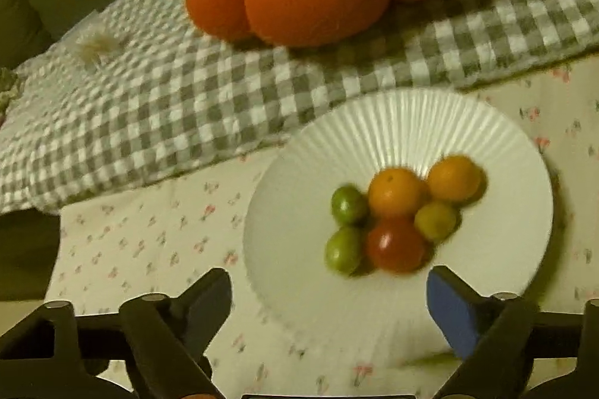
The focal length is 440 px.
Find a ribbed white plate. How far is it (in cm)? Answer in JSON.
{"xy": [374, 317], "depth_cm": 26.4}
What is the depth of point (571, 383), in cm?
5.7
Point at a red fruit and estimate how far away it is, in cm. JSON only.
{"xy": [396, 247], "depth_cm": 28.1}
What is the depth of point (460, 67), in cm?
36.2
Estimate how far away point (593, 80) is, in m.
0.31
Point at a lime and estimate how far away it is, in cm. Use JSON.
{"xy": [436, 221], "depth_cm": 28.5}
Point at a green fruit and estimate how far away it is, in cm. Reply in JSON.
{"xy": [344, 247], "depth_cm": 28.8}
